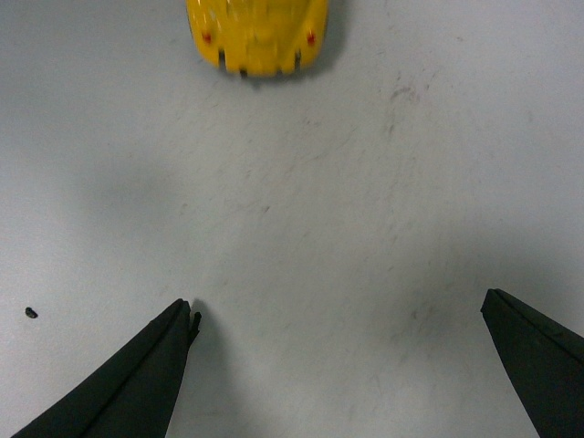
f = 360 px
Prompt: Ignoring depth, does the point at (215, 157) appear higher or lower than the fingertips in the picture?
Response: Higher.

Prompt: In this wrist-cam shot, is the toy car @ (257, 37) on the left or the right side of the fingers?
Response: Left.

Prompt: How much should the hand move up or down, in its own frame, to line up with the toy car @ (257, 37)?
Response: Up 64 millimeters.

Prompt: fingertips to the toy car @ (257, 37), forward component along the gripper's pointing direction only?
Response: 47 millimeters.

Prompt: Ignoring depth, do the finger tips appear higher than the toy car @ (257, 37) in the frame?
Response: No.

